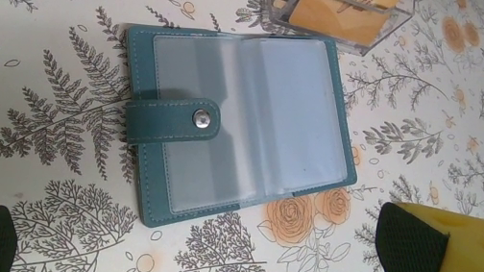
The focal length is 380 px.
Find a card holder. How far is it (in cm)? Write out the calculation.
Pixel: (268, 141)
Edges: (222, 33), (249, 204)
Size in the image = √((249 - 222)² + (204 - 33)²) = 173 px
Real size ≈ 10.0 cm
Depth = focal length × real size / size in the image = 380 × 10.0 / 173 = 22.0 cm
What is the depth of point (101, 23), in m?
0.199
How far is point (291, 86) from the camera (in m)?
0.239
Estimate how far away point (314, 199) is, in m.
0.243
